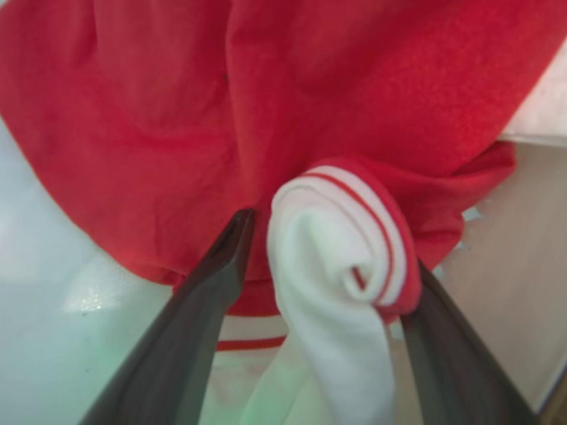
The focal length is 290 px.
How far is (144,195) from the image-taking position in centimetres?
10.4

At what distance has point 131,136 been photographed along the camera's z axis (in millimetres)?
102

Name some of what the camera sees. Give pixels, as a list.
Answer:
- clothing [172, 118]
- rolled white cuff [326, 254]

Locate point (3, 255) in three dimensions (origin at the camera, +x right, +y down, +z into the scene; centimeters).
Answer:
(-10.3, 1.6, 10.9)

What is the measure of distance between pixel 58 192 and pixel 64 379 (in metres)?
0.070

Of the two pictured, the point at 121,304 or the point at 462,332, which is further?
the point at 121,304

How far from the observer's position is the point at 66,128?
10.1 centimetres

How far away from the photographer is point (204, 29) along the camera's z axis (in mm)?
85

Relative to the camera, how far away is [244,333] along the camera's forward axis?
112mm

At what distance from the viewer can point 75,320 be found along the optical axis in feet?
0.371

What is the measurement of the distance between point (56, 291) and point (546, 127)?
6.99 inches

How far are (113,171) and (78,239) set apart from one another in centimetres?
3.3

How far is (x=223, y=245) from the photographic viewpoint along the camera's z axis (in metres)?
0.085

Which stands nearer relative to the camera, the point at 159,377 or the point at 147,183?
the point at 159,377

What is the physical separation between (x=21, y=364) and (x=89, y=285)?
0.036 m

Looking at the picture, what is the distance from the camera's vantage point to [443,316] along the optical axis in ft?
0.206

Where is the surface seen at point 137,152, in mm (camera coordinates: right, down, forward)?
(-50, -21, 102)
